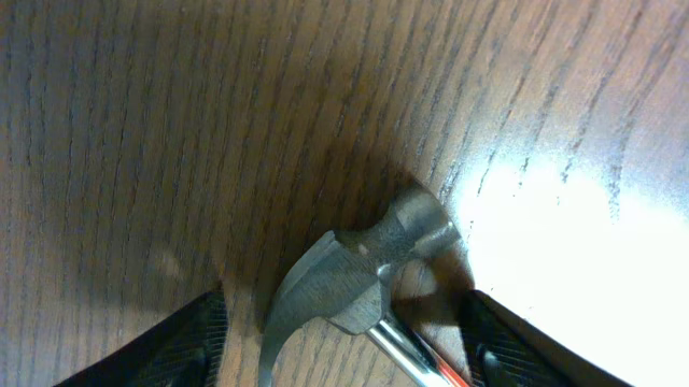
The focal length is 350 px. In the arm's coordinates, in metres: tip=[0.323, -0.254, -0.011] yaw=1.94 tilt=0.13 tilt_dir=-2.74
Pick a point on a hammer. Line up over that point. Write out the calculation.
Hammer: pixel (334, 288)
Spot straight below the gripper: (340, 314)
Error right in the image ≈ -0.001 m
Error up in the image ≈ 0.019 m
Image right, in the arm's axes = (cos(yaw), sin(yaw)) = (cos(1.94), sin(1.94)) = (-0.361, 0.933)
Image up, in the arm's axes = (-sin(yaw), cos(yaw)) = (-0.933, -0.361)
Move = error right * image right + error up * image up = -0.001 * (-0.361, 0.933) + 0.019 * (-0.933, -0.361) = (-0.017, -0.008) m
Goal = tip + move = (0.323, -0.254) + (-0.017, -0.008) = (0.306, -0.262) m
Length of the move = sqrt((-0.017)^2 + (-0.008)^2) = 0.019 m
Already lined up (within 0.02 m)? 0.019 < 0.02, so yes
